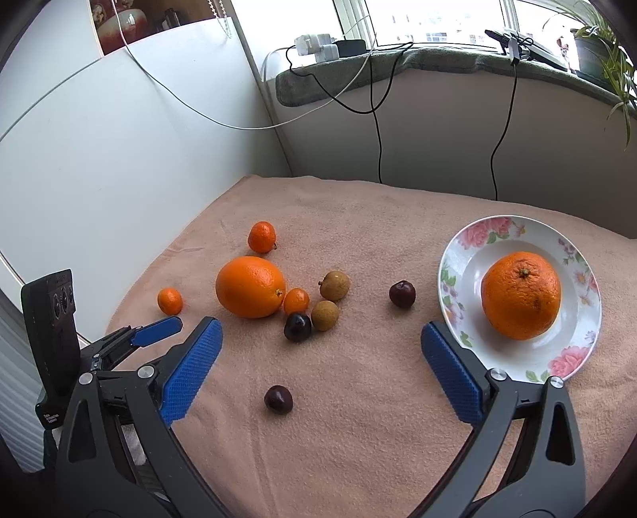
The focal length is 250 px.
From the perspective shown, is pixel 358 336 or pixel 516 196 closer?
pixel 358 336

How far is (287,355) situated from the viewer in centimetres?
20.9

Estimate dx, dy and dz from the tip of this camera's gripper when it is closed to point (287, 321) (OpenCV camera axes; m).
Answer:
(-0.031, 0.027, 0.087)

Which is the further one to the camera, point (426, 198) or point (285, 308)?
point (426, 198)

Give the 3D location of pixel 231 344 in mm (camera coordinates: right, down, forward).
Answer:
(-93, 97, 232)

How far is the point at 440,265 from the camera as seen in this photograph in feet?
0.635

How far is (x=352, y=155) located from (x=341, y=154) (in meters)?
0.027

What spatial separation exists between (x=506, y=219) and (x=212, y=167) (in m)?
0.500

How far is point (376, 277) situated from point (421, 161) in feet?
0.987

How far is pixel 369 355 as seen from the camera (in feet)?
0.626

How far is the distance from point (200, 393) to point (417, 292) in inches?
9.35

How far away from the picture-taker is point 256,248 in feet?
1.022

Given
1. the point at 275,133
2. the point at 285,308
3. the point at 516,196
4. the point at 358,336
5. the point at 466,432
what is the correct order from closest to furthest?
the point at 466,432 → the point at 358,336 → the point at 285,308 → the point at 516,196 → the point at 275,133

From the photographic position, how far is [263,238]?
0.999ft

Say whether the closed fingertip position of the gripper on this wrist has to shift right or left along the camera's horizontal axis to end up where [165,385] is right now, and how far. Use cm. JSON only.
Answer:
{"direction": "left", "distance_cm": 5.1}

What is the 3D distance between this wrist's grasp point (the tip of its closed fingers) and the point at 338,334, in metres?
0.095

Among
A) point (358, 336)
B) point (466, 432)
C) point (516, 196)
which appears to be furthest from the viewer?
point (516, 196)

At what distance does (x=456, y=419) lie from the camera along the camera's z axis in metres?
0.127

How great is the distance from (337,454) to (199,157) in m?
0.499

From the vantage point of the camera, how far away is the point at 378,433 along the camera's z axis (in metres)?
0.140

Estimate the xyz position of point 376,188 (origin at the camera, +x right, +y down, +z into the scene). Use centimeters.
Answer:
(8.4, -9.5, 35.3)

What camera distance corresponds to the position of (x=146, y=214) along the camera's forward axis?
34.6 cm

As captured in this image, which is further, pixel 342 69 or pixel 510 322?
pixel 342 69

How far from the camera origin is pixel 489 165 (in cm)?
34.9

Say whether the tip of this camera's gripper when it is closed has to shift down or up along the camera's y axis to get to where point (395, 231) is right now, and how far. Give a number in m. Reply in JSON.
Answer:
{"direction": "up", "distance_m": 0.060}

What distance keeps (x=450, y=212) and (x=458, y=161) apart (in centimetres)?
17.9

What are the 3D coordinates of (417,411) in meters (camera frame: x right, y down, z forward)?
(0.072, 0.119, 0.142)
